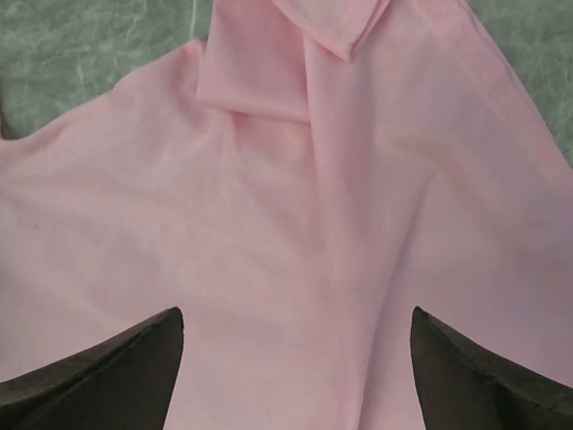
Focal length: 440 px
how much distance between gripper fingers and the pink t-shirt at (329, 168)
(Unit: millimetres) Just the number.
136
